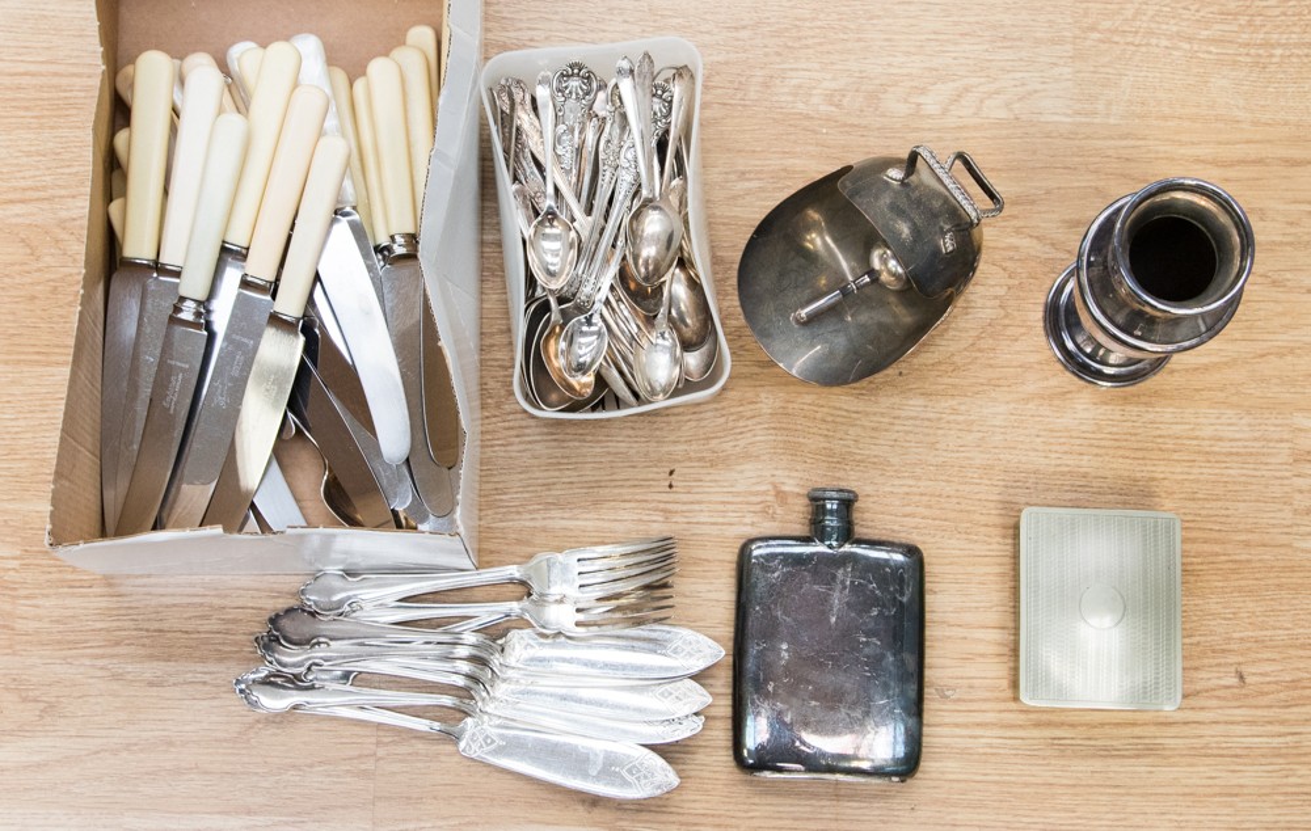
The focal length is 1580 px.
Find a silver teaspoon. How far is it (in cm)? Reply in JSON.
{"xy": [551, 222], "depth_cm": 75.0}
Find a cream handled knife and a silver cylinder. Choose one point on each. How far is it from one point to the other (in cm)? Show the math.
Cream handled knife: pixel (135, 254), depth ≈ 76.6 cm
Silver cylinder: pixel (1150, 281), depth ≈ 74.0 cm
Gap in the image plane ≈ 48.5 cm
Depth gap = 76.6 - 74.0 = 2.6 cm
Total distance = √(gap in the image plane² + depth gap²) = √(48.5² + 2.6²) = 48.6 cm
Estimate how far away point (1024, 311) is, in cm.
80.7
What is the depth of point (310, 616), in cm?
78.3
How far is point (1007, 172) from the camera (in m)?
0.810
